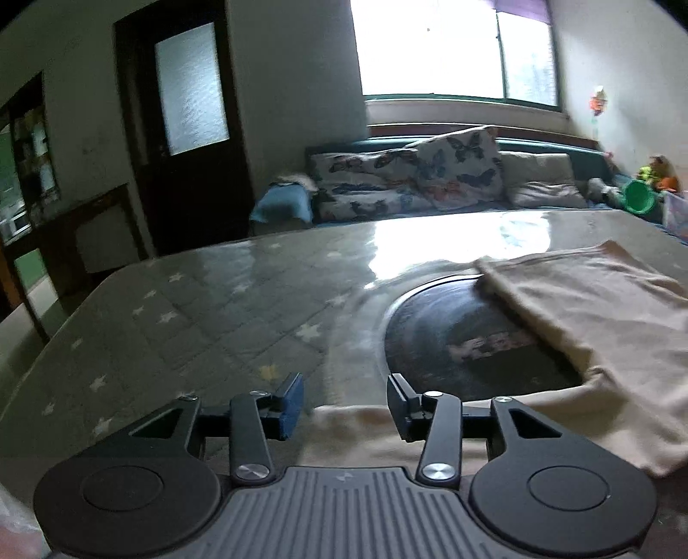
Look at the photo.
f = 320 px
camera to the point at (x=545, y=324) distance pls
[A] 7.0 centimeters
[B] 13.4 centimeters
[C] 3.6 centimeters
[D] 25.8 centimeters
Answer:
[D]
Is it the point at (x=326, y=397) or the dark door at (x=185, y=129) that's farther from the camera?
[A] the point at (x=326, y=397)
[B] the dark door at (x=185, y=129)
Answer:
[B]
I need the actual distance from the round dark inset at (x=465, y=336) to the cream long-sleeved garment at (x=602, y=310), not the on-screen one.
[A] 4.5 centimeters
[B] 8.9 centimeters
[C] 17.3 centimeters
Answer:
[C]
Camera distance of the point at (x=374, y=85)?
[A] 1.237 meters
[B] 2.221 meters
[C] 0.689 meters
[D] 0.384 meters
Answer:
[B]
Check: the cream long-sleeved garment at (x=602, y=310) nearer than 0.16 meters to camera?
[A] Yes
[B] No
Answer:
[B]
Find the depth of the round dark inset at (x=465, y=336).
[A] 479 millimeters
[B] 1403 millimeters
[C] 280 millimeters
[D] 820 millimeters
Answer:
[C]
